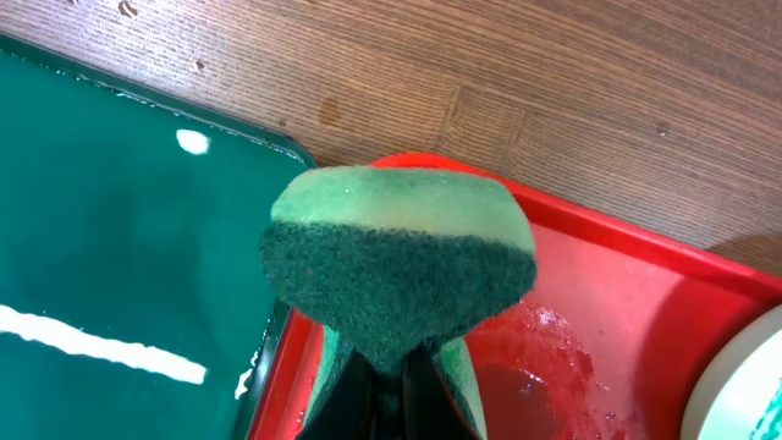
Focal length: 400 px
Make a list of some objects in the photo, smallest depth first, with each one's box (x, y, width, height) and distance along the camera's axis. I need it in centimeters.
- green tray: [0, 34, 315, 406], 18.9 cm
- red tray: [250, 154, 532, 286], 22.5 cm
- white bowl: [681, 306, 101, 134], 23.2 cm

